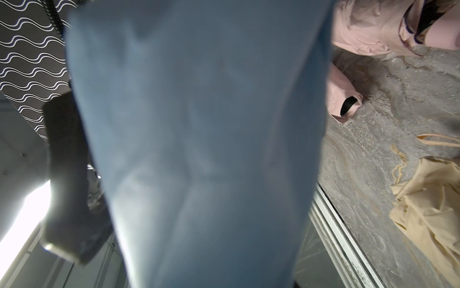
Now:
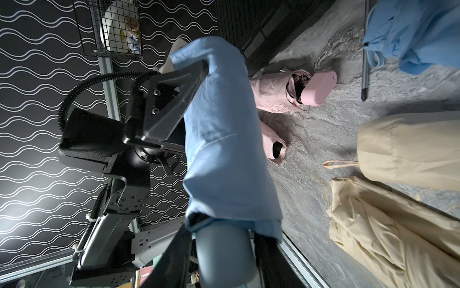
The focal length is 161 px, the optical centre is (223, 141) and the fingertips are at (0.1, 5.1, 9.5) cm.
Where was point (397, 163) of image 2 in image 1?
out of view
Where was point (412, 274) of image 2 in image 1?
out of view
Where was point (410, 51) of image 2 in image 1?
out of view
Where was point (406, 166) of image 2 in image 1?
out of view
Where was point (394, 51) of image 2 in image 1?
out of view
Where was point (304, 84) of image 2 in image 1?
[441, 8]
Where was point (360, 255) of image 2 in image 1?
[427, 245]
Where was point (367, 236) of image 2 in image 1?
[453, 234]
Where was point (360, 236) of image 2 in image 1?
[440, 230]
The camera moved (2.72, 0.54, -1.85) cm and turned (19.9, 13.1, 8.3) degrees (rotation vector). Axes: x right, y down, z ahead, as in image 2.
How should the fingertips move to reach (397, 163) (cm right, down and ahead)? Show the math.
Match in image 1: out of view, so can't triangulate
Depth ≈ 16.2 cm
Right of the camera ≈ 17.7 cm
Down from the camera ≈ 2.1 cm
Offset = (right, down, depth) - fingertips = (17.7, 2.1, 16.2) - (0.1, 5.1, 9.5) = (17.6, -3.0, 6.7) cm
If I closed now, would that point be between the fingertips? no
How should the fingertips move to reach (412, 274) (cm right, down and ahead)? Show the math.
Match in image 1: out of view, so can't triangulate
Depth ≈ 15.6 cm
Right of the camera ≈ 18.4 cm
Down from the camera ≈ 12.0 cm
Offset = (right, down, depth) - fingertips = (18.4, 12.0, 15.6) - (0.1, 5.1, 9.5) = (18.3, 6.9, 6.1) cm
If I closed now, would that point be between the fingertips? no
